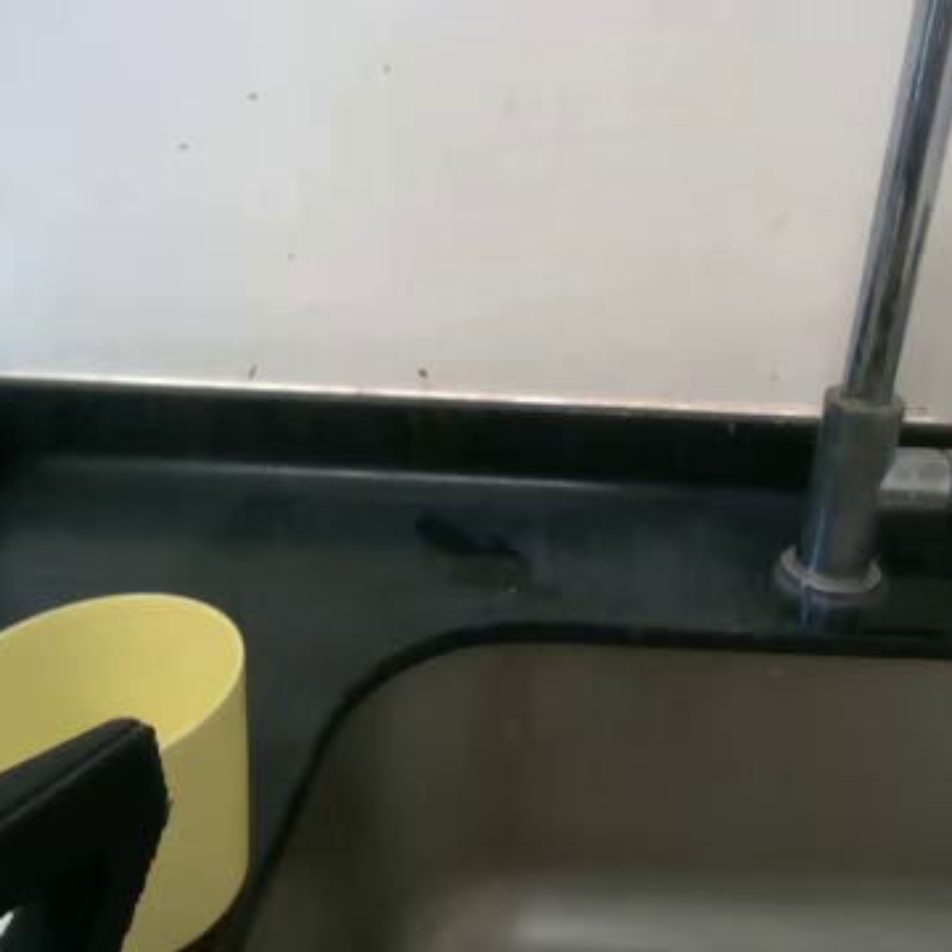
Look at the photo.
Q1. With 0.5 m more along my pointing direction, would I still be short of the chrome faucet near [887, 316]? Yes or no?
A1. No.

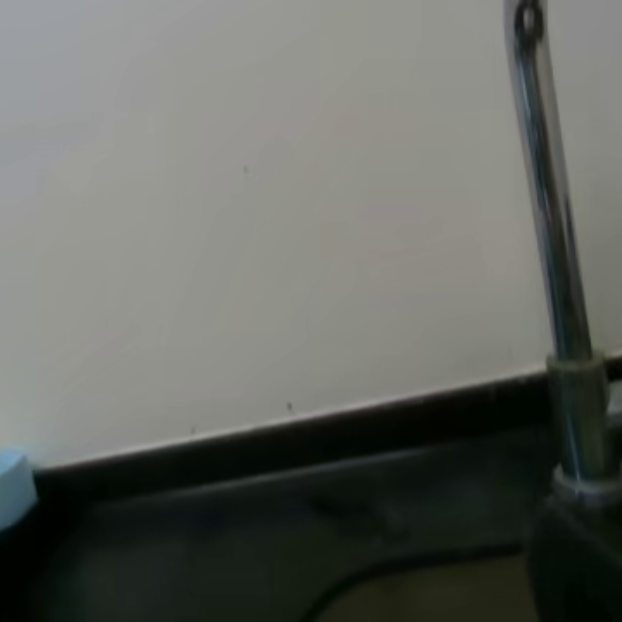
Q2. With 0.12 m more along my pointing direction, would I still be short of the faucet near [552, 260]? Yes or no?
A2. Yes.

